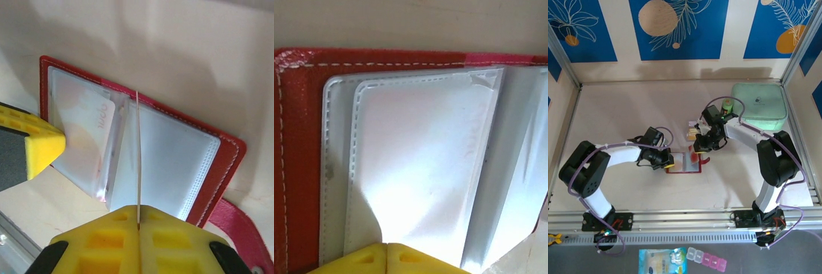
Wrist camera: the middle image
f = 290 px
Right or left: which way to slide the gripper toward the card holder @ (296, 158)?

left

